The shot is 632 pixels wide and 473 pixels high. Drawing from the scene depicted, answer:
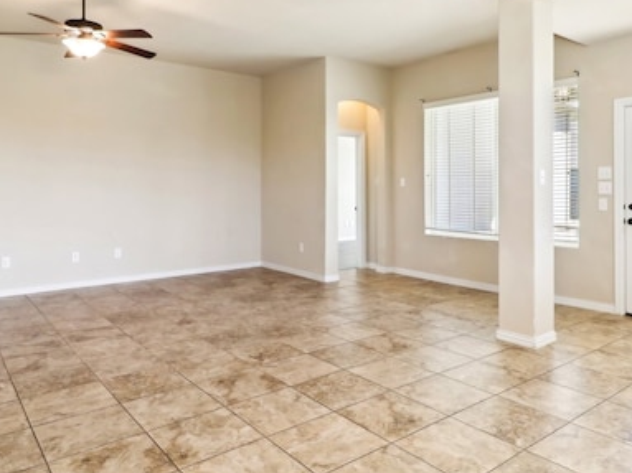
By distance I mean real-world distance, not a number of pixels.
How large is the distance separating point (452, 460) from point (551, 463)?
1.53 feet

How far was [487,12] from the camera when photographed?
466cm

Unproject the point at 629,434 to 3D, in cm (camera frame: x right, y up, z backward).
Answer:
(168, -105, -264)

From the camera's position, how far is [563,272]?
17.7 feet

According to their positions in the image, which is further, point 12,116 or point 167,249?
point 167,249

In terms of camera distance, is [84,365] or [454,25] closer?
[84,365]

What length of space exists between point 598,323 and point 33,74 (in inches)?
272

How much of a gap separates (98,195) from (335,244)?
3215 mm

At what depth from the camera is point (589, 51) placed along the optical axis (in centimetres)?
490

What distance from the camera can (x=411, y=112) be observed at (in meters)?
6.93

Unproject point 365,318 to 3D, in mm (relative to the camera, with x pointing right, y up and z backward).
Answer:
(504, -803, -4972)

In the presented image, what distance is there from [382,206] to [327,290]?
5.97 feet

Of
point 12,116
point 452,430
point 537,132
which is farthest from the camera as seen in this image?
point 12,116

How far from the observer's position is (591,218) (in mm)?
5107

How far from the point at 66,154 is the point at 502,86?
530 centimetres

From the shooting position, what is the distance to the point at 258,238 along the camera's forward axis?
810 cm

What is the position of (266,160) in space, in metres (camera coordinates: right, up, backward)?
(-0.77, 1.23, -7.89)

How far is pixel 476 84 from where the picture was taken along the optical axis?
237 inches

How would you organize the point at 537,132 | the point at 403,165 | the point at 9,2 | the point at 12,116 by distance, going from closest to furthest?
1. the point at 537,132
2. the point at 9,2
3. the point at 12,116
4. the point at 403,165

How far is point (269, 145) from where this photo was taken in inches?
306

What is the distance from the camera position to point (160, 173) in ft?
23.4

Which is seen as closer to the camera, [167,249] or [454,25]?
[454,25]

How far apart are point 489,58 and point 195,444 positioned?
209 inches
